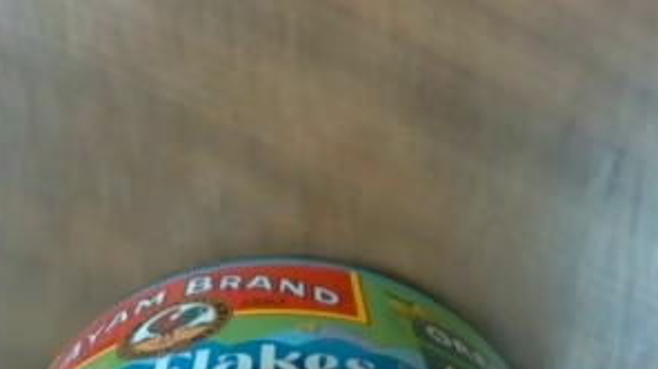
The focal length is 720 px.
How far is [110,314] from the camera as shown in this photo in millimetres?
87

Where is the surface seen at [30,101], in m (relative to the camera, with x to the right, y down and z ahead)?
(-0.035, -0.010, 0.082)

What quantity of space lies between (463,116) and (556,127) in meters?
0.011

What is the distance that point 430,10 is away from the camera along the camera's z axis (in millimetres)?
81

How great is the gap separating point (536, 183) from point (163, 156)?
1.76 inches

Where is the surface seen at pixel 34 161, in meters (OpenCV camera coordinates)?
(-0.035, -0.003, 0.085)

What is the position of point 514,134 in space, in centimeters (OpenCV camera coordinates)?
(2.1, -0.6, 8.6)

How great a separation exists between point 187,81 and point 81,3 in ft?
0.047

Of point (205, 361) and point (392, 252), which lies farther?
point (392, 252)

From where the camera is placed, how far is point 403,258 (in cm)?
9.1

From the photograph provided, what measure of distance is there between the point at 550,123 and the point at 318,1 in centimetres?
3.0

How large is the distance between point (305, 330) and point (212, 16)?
0.036 metres

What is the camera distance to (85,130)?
8.4 cm

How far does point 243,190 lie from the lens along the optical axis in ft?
0.286

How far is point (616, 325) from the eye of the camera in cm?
9.5

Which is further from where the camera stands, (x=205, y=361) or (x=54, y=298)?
(x=54, y=298)

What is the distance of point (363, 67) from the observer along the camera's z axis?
8.3 centimetres

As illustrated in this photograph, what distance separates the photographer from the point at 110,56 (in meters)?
0.081

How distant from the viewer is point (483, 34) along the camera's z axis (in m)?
0.082
